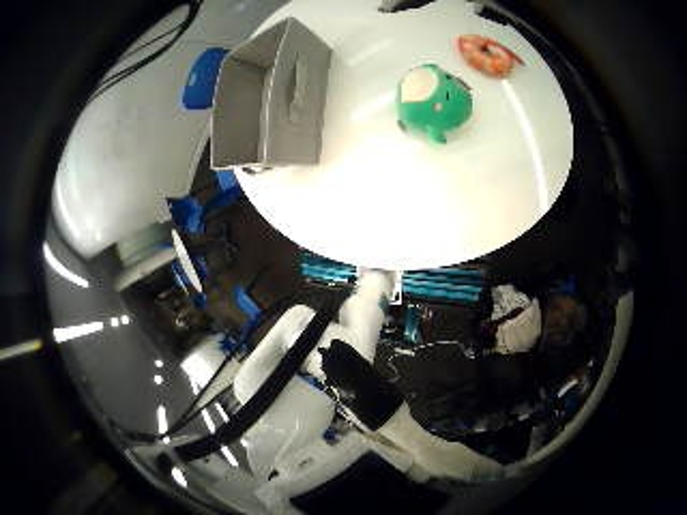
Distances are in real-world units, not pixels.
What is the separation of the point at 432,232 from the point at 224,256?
318.6 centimetres

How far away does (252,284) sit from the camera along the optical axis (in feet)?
5.87

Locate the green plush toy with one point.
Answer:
(432,101)

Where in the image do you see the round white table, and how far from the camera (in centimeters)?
(430, 215), 29.4 centimeters

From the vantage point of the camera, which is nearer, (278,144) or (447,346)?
(278,144)

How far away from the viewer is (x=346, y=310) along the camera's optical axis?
11.95 inches

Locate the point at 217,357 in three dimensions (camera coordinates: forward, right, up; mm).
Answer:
(3987, -4178, -3546)

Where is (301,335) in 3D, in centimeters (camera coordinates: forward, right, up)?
(22.1, -5.8, -12.3)

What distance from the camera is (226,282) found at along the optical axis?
2995 millimetres

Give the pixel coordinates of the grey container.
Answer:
[269, 97]

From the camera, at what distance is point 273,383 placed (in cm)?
16.4

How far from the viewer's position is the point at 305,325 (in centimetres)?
24.6

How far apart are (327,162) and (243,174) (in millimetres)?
349

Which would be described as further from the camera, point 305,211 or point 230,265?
point 230,265

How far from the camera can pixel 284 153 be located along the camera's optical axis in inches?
10.02

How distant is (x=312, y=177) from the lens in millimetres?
378

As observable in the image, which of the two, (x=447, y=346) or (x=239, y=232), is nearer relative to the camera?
(x=447, y=346)

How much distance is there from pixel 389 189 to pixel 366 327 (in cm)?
27.0

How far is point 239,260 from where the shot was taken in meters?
2.36

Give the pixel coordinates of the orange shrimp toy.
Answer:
(488,54)

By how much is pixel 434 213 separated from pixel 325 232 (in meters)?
0.27
